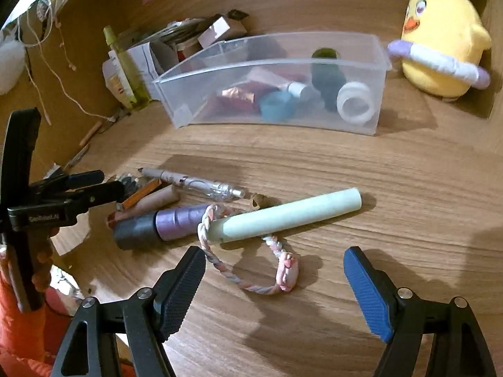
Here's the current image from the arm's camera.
Can you estimate how long the pale green tube at <270, 220> is?
Answer: Roughly 10.1 centimetres.
Tell me how wide the pale green tube at <270, 220> is.
Answer: Roughly 1.5 centimetres.
I need to know which is nearer the camera, the white pen or the purple tube at <173, 223>.
Answer: The purple tube.
Quick one: depth of the pale green tube at <270, 220>?
Answer: Roughly 13.1 centimetres.
